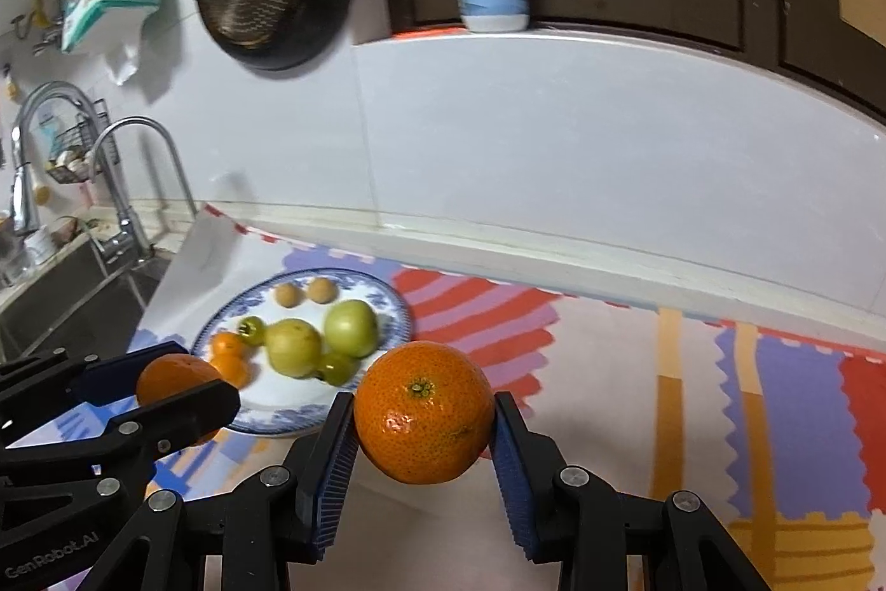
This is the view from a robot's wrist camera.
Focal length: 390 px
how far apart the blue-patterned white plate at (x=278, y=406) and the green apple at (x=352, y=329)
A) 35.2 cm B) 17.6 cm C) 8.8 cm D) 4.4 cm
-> C
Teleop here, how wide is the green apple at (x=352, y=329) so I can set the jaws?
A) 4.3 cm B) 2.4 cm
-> A
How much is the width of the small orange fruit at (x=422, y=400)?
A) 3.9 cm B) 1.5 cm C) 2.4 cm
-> A
